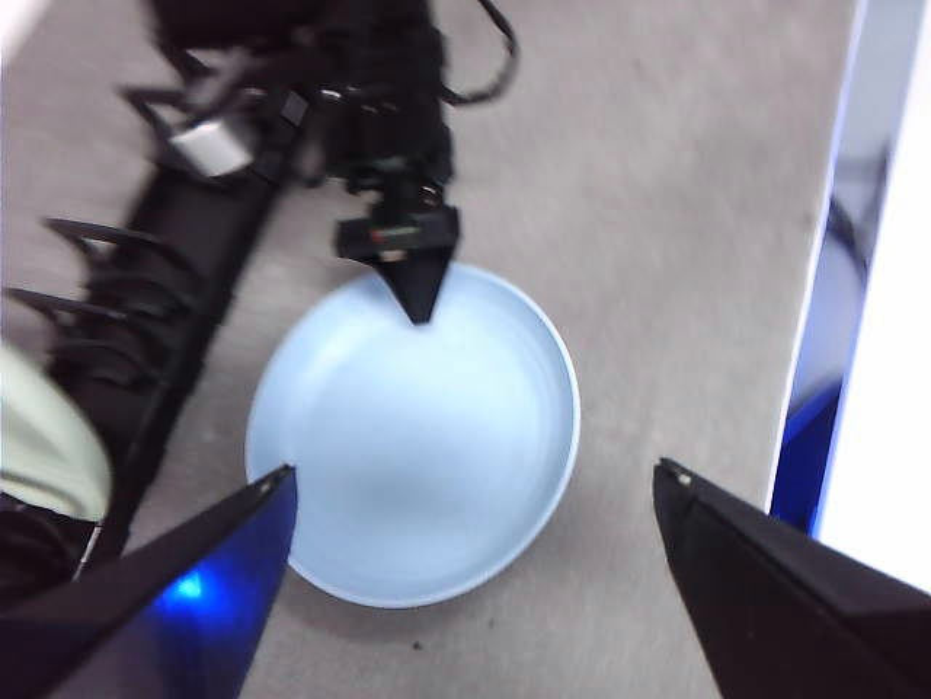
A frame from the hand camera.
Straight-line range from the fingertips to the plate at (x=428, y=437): 0.26 m.
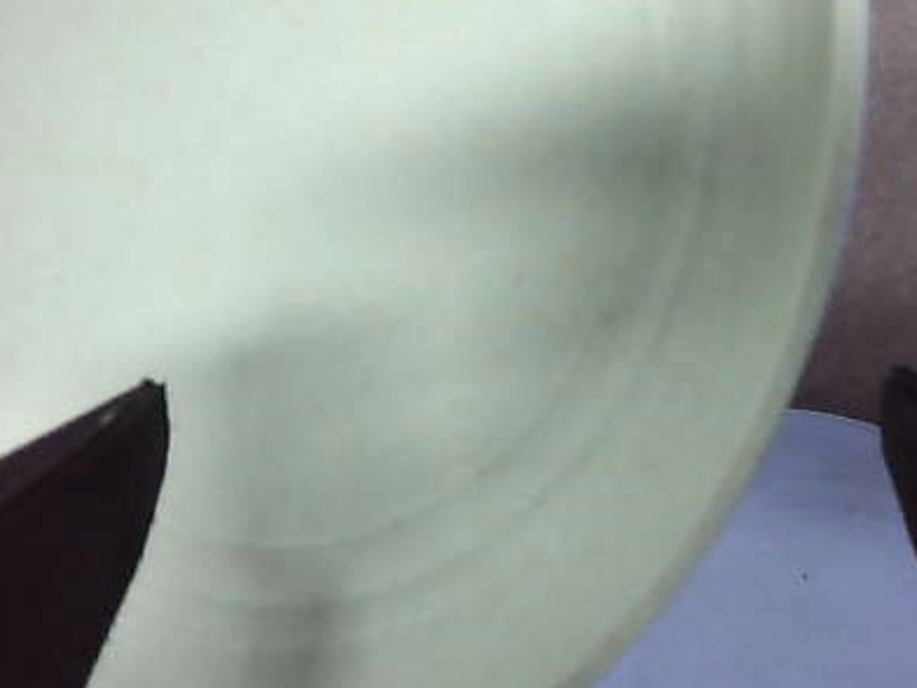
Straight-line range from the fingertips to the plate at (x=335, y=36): 0.07 m.
